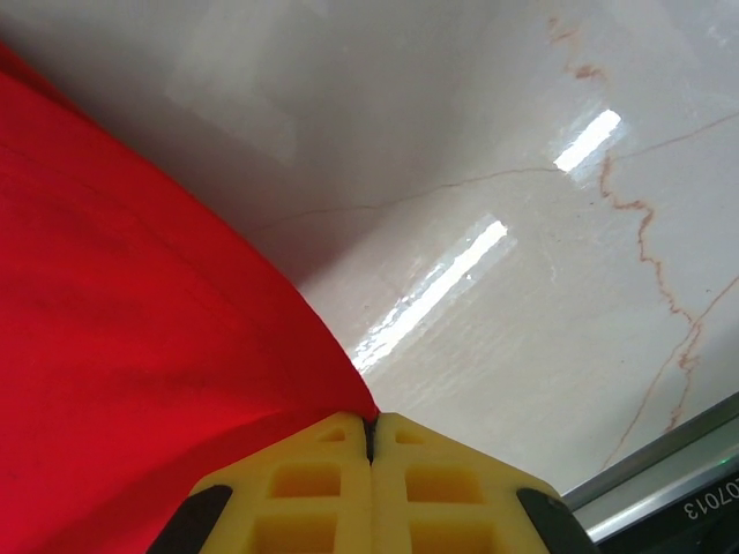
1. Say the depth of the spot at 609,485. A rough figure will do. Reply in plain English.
From the viewpoint of this photo, the spot at 609,485 is 0.16 metres away.
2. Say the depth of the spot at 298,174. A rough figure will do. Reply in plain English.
From the viewpoint of this photo, the spot at 298,174 is 0.11 metres away.
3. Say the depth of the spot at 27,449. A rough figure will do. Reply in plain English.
From the viewpoint of this photo, the spot at 27,449 is 0.15 metres away.
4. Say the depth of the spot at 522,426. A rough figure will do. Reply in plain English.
From the viewpoint of this photo, the spot at 522,426 is 0.15 metres away.
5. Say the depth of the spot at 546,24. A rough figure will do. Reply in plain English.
From the viewpoint of this photo, the spot at 546,24 is 0.10 metres away.
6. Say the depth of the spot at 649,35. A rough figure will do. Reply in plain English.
From the viewpoint of this photo, the spot at 649,35 is 0.10 metres away.
